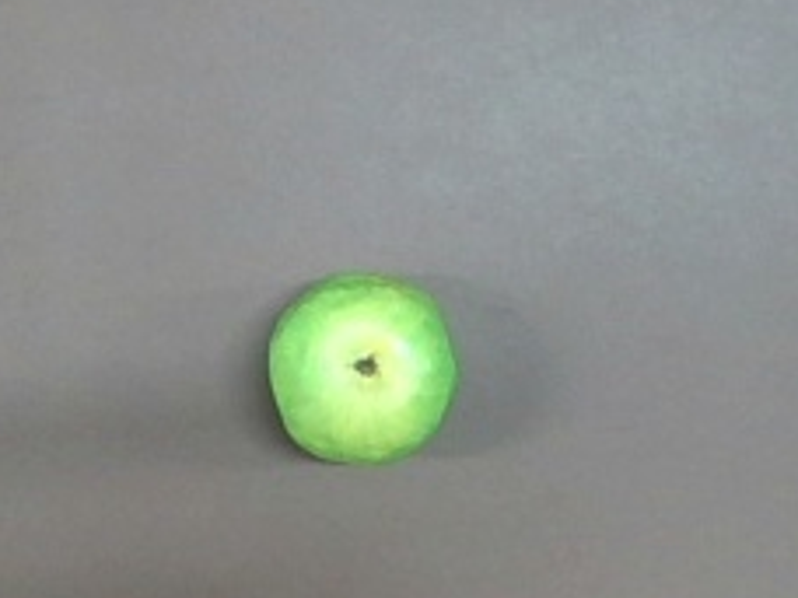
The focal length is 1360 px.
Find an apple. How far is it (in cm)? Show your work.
Pixel: (362, 344)
Endpoints: (364, 274), (364, 463)
Span in pixels = 463 - 274 = 189 px
Physical span: about 7.4 cm
Distance = focal length * physical span / span in pixels = 1360 * 7.4 / 189 = 53.2 cm
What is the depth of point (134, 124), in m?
0.578
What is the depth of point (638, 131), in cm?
57.0
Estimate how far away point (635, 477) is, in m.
0.593
